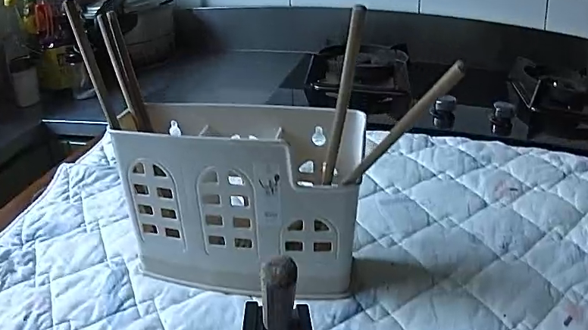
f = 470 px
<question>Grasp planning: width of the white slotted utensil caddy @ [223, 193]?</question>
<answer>18.3 centimeters.</answer>
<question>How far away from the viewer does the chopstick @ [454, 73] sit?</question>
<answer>24.9 centimeters.</answer>
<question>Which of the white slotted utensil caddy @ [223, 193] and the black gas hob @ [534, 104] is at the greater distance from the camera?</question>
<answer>The black gas hob.</answer>
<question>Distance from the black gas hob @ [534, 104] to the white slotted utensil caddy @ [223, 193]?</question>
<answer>71.2 centimeters.</answer>
